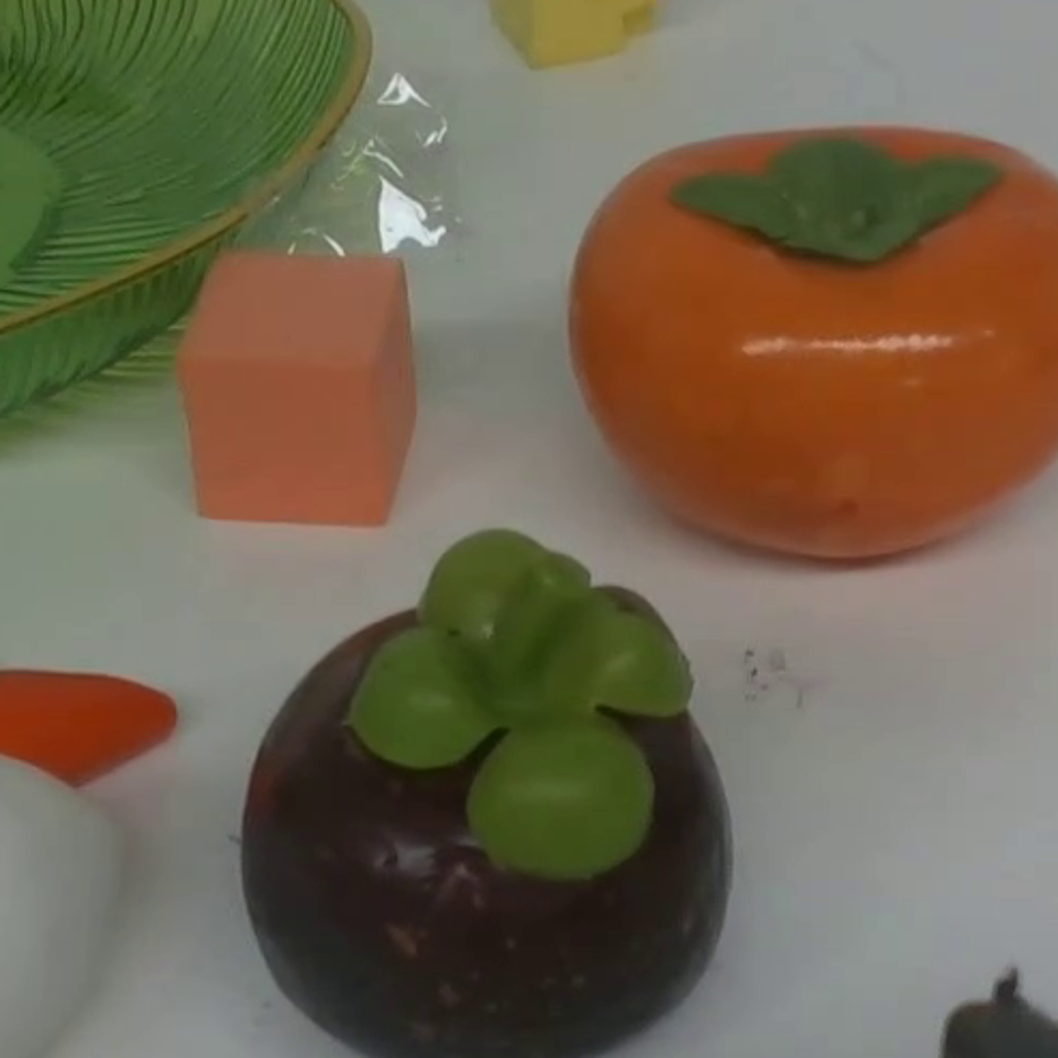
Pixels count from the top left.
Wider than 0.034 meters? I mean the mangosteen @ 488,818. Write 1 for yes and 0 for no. 1
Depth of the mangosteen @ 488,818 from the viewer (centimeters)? Around 22.2 centimeters
